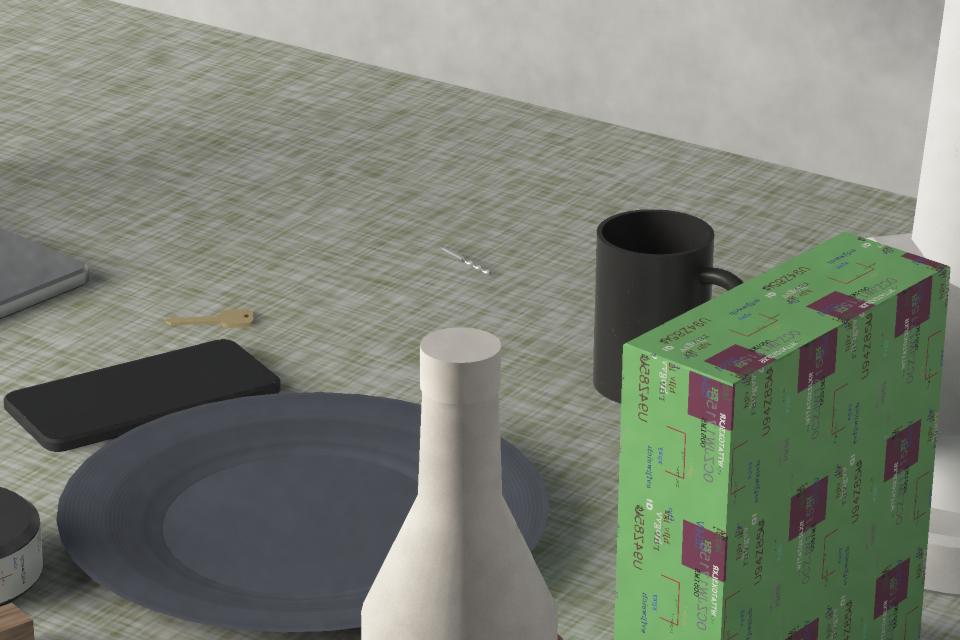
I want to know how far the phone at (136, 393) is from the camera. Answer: ~5.5ft.
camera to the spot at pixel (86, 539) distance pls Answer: ~5.0ft.
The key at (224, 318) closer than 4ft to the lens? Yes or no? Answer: No.
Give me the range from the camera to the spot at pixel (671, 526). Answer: ~4.2ft.
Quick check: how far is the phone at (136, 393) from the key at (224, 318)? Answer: ~0.4ft.
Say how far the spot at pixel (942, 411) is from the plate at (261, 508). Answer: ~1.2ft.
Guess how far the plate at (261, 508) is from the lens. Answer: ~5.1ft.
